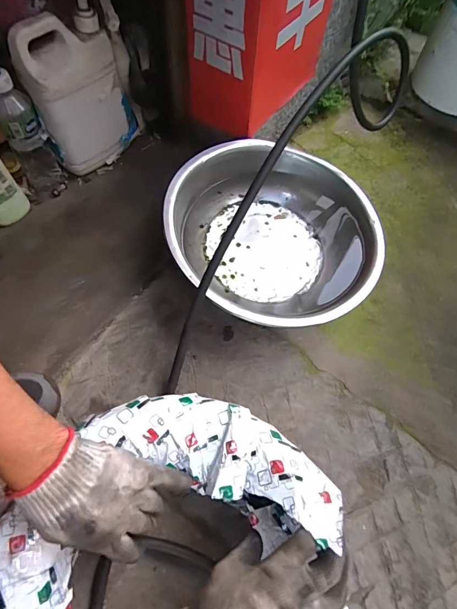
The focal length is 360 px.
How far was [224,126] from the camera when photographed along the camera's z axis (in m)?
0.69

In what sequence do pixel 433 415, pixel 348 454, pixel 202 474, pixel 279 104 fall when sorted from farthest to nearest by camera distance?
pixel 279 104
pixel 433 415
pixel 348 454
pixel 202 474

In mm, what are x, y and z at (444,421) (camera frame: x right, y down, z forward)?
(365, 198, 604)

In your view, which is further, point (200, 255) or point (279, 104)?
point (279, 104)

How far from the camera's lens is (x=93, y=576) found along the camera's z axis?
0.44 metres

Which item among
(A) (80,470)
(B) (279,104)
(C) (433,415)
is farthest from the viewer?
(B) (279,104)

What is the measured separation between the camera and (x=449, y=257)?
764 mm

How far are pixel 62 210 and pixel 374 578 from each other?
2.490 feet

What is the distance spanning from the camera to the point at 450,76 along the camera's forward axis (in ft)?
3.27

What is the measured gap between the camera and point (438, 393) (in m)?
0.62

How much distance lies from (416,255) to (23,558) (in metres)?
0.79

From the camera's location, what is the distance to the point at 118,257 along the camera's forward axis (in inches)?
24.32

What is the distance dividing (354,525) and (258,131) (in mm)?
685

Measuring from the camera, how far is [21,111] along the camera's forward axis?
54.8 cm

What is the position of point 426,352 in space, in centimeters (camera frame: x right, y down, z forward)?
(36.2, 8.7, 65.3)

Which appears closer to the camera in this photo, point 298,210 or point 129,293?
point 129,293

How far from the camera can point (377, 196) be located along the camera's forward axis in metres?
0.79

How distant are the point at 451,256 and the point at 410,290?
0.16m

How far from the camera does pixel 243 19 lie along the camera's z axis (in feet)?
1.67

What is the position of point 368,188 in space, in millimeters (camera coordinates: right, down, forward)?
(316, -261, 798)

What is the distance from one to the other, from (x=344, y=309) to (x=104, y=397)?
1.210 ft

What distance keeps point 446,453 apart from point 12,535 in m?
0.61

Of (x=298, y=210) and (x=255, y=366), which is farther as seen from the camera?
(x=298, y=210)
